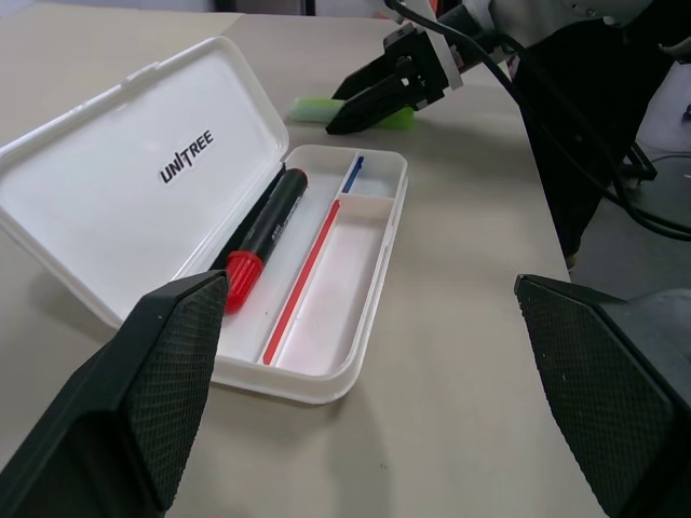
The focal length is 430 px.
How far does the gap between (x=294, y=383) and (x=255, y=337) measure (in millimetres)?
43

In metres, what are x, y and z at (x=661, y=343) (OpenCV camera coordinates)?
(0.048, 0.013, 0.064)

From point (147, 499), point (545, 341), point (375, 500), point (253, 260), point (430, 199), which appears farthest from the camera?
point (430, 199)

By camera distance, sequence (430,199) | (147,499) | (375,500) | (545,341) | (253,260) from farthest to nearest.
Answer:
(430,199) > (253,260) > (375,500) > (545,341) > (147,499)

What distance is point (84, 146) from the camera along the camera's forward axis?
0.174 m

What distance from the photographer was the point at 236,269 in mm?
213

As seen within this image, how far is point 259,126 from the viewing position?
0.928ft

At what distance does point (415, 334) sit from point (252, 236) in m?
0.100

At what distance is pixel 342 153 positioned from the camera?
302mm

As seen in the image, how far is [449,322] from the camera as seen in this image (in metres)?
0.209

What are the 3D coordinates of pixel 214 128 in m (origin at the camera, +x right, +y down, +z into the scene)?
(-0.076, -0.077, 0.246)

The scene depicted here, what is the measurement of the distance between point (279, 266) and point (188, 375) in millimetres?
162

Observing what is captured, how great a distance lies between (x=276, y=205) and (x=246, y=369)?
113mm

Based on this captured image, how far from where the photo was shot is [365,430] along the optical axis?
170mm

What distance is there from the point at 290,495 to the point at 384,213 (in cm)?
16.7

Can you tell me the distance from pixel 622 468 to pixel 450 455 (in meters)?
0.106

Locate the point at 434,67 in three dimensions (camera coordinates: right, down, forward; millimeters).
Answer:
(67, -147, 320)

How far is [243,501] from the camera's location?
15.0cm

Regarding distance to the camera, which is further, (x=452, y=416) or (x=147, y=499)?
(x=452, y=416)

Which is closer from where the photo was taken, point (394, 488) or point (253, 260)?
point (394, 488)

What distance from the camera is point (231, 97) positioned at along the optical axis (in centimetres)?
26.4

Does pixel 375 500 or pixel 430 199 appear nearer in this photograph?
pixel 375 500

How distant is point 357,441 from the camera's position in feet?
0.547
